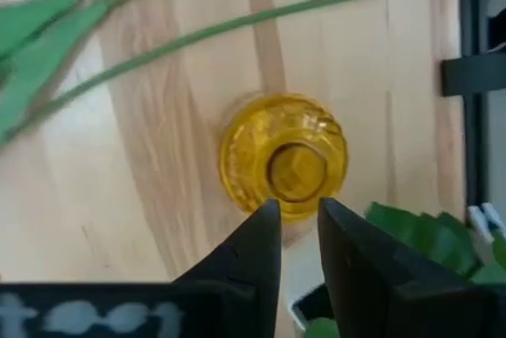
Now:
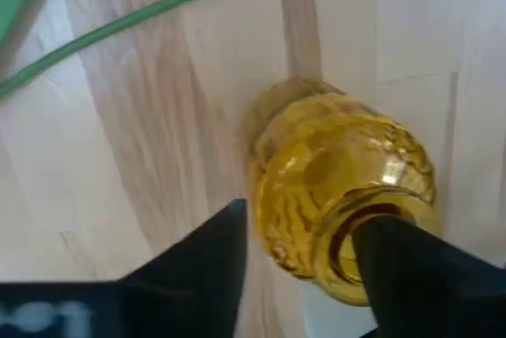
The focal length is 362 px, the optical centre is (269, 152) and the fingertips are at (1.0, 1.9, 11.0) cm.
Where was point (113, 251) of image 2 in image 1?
[122, 240]
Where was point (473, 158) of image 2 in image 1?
[411, 161]
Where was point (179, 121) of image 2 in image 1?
[180, 130]
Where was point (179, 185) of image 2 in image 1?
[179, 181]
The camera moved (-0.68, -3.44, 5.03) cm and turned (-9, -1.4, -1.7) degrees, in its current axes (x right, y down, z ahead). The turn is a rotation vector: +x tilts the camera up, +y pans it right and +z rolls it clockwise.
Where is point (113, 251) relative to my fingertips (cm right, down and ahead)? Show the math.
Match in image 1: (122, 240)
Lens distortion: small
Without the rotation = (122, 240) rotated by (9, 1.4, 1.7) degrees = (134, 177)
Parallax in y = 177 - 251 = -74 px
Pixels from centre = 177 - 152 = 25 px
Depth = (focal length * move down - pixels from centre * move ahead) / parallax = (362 * (-3.44) - 25 * 5.03) / (-74) = (-1245.28 - 125.75) / (-74) = -1371.03 / (-74) = 18.5 cm
Right of the camera = (x - centre x) * depth / focal length = (113 - 269) * 18.5 / 362 = -8.0 cm
Down from the camera = (y - centre y) * depth / focal length = (251 - 152) * 18.5 / 362 = 5.1 cm
Offset = (right, down, depth) - fingertips = (-8.0, 5.1, 18.5) - (1.0, 1.9, 11.0) = (-9.0, 3.2, 7.5) cm
Would the fingertips close on that exact spot? no
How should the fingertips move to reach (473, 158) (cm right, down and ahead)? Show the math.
Match in image 1: (411, 161)
Lens distortion: small
Without the rotation = (411, 161) rotated by (9, 1.4, 1.7) degrees = (423, 108)
Parallax in x = 423 - 473 = -50 px
Pixels from centre = 423 - 269 = 154 px
Depth = (focal length * move right - pixels from centre * move ahead) / parallax = (362 * (-0.68) - 154 * 5.03) / (-50) = (-246.16 - 774.62) / (-50) = -1020.78 / (-50) = 20.4 cm
Right of the camera = (x - centre x) * depth / focal length = (473 - 269) * 20.4 / 362 = 11.5 cm
Down from the camera = (y - centre y) * depth / focal length = (158 - 152) * 20.4 / 362 = 0.3 cm
Offset = (right, down, depth) - fingertips = (11.5, 0.3, 20.4) - (1.0, 1.9, 11.0) = (10.5, -1.6, 9.4) cm
Would the fingertips close on that exact spot? no
